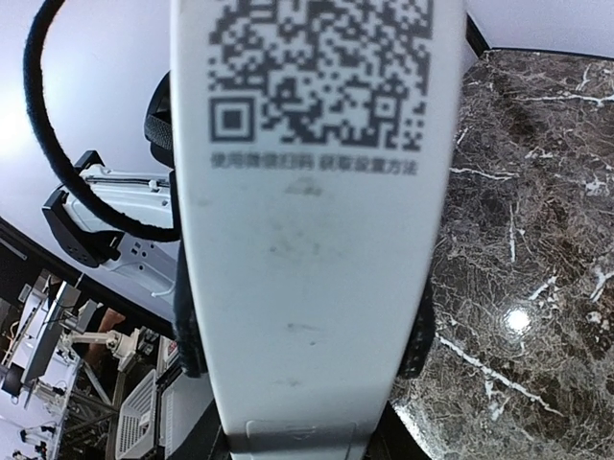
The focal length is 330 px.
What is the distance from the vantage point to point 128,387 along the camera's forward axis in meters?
3.15

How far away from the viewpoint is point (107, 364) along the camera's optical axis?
132.64 inches

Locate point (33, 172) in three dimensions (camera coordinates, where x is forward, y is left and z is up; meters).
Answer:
(0.523, 0.551, 0.122)

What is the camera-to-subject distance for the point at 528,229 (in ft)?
1.09

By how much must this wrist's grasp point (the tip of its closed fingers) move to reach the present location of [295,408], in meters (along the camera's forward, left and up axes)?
(-0.030, 0.001, 0.014)

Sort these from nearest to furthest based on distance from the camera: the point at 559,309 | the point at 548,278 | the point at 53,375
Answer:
the point at 559,309
the point at 548,278
the point at 53,375

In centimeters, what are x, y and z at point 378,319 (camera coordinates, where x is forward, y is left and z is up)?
(5.4, -1.4, -1.5)

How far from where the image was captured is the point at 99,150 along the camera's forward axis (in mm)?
549

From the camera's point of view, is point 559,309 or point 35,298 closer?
point 559,309

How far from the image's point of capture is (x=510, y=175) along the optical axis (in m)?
0.39

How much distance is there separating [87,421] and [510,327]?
3.82m

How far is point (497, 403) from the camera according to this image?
25.6cm

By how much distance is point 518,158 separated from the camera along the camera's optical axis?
0.39m

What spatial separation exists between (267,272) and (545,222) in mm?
402

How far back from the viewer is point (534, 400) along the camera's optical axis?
228 mm

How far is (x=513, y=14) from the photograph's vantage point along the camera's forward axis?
17.58 inches

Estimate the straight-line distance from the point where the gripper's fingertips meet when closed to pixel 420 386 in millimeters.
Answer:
310

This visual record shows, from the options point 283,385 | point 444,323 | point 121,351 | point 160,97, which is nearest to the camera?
point 283,385

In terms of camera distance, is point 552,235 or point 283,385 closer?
point 283,385

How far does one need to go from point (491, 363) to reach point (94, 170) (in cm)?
47.7

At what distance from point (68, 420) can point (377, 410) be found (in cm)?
372.8

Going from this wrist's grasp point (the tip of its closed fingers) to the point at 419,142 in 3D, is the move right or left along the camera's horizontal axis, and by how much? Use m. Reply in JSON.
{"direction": "right", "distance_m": 0.016}

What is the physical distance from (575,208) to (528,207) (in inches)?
2.58

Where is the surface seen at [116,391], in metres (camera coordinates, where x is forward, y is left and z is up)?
(3.027, 2.051, -1.816)

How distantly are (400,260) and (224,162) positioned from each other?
0.03 m

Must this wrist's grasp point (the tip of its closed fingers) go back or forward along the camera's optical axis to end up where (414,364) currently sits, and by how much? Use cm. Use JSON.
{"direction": "back", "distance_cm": 3.2}
